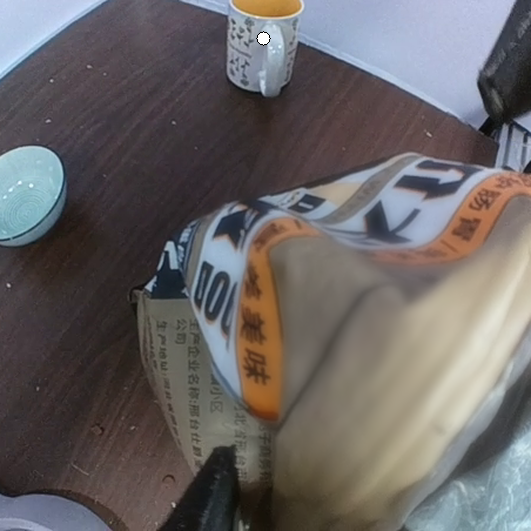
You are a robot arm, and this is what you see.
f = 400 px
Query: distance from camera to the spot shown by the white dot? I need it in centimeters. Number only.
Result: 39.1
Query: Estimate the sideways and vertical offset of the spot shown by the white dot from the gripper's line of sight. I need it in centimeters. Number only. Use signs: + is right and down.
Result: (-2.3, -15.0)
